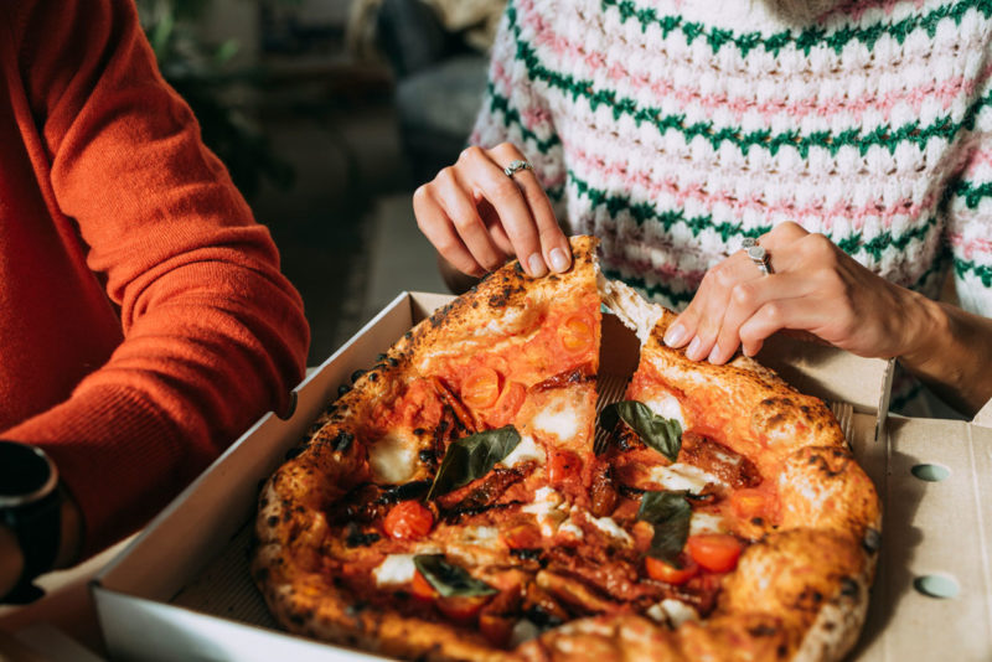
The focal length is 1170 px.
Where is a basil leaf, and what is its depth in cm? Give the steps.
Location: (473, 458)
Opposite edges: (427, 494), (516, 429)
Size in the image = √((516 - 427)² + (494 - 429)²) = 110 px
Physical size ≈ 5.3 cm
Depth = focal length × physical size / size in the image = 1170 × 5.3 / 110 = 56.4 cm
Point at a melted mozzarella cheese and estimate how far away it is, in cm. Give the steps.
Location: (682, 477)
Opposite edges: (650, 474), (719, 481)
Size in the image = √((719 - 650)² + (481 - 474)²) = 69 px
Physical size ≈ 3.3 cm
Depth = focal length × physical size / size in the image = 1170 × 3.3 / 69 = 56.0 cm
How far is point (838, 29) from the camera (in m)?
0.671
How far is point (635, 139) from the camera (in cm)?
73.5
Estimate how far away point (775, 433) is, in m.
0.556
